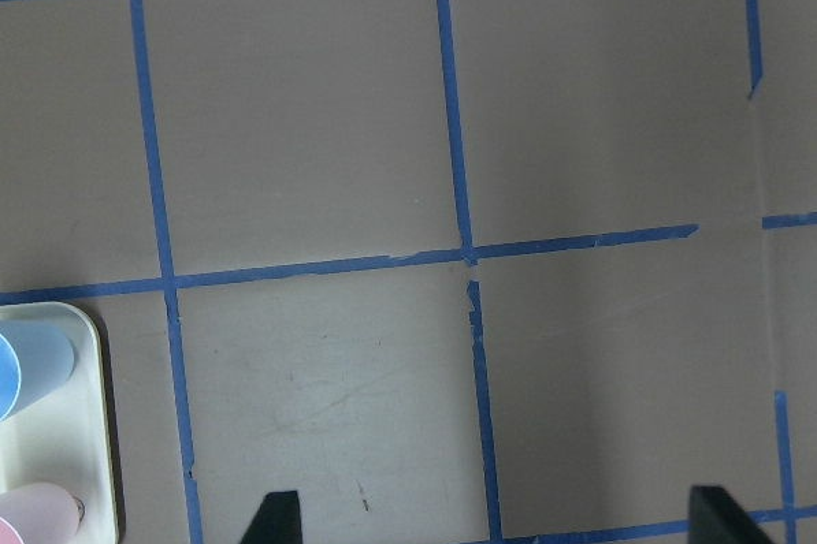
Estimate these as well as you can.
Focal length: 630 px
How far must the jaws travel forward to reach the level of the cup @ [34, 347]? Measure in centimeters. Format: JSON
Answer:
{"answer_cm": 28.9}
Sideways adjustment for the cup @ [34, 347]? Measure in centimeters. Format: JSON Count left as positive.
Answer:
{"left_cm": 30.2}
